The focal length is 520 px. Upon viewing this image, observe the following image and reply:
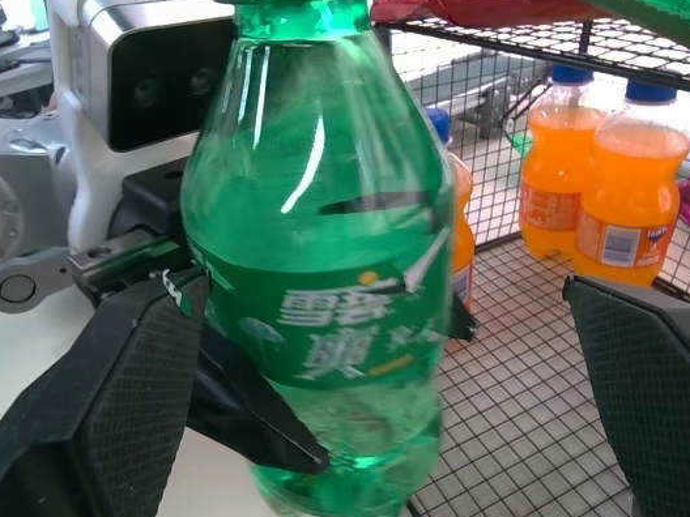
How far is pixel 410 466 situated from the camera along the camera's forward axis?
0.479 feet

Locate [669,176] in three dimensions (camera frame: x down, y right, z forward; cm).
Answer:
(-5.2, 20.7, 32.9)

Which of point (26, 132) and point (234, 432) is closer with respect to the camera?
point (234, 432)

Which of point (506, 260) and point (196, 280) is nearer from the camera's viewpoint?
point (196, 280)

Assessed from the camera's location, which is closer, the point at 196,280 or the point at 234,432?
the point at 196,280

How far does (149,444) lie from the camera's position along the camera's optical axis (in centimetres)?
7.2

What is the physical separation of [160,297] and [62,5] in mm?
86

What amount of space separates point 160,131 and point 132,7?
0.106ft

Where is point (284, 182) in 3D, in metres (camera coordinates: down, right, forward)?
(-0.015, -0.012, 0.102)

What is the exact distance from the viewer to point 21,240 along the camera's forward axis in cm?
21.2

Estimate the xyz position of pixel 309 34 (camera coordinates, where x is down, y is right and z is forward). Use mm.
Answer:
(-38, -6, 88)

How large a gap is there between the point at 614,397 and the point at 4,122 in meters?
0.234

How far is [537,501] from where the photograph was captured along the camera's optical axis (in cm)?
26.5

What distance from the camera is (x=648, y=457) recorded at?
0.075 metres

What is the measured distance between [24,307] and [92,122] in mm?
290

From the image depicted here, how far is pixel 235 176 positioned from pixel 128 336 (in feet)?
0.152

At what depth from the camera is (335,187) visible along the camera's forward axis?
0.101m

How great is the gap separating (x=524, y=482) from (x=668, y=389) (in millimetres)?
234

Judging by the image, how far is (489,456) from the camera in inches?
11.42

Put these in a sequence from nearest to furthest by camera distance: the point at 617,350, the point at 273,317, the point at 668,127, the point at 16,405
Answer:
1. the point at 16,405
2. the point at 617,350
3. the point at 273,317
4. the point at 668,127

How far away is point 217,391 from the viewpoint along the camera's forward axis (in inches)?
4.41

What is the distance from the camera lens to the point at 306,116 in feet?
0.325

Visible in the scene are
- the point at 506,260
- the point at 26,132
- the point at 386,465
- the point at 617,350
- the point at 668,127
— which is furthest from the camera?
the point at 506,260
